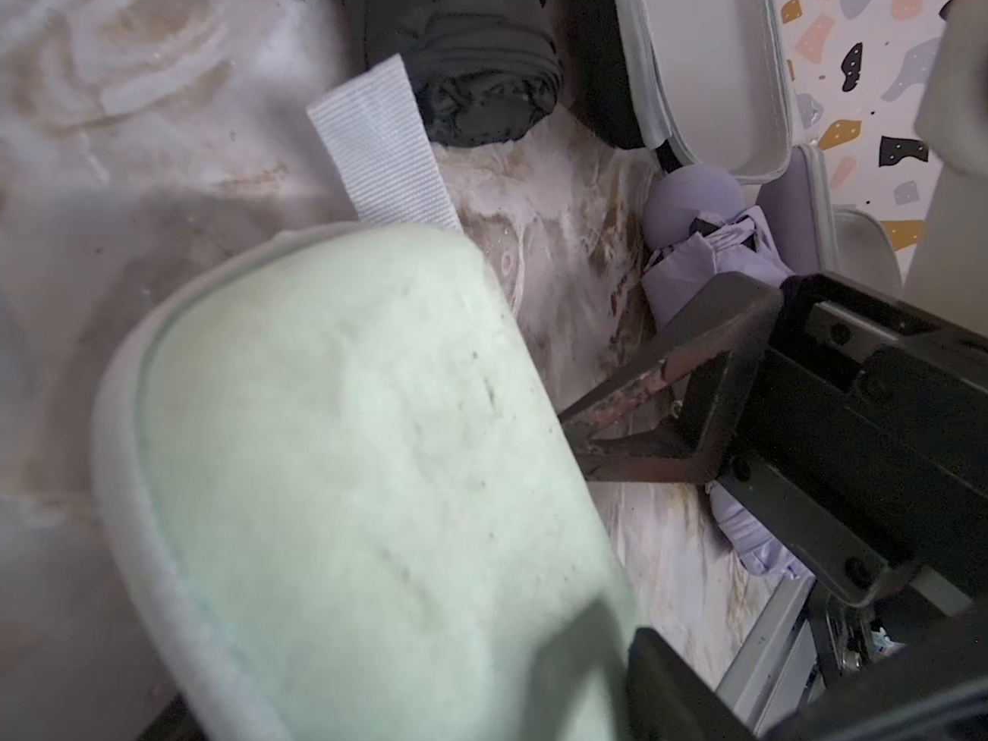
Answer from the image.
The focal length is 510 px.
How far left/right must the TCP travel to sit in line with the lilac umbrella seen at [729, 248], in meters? right 0.109 meters
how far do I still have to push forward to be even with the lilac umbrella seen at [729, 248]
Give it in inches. 5.2 inches
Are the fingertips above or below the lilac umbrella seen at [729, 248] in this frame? below
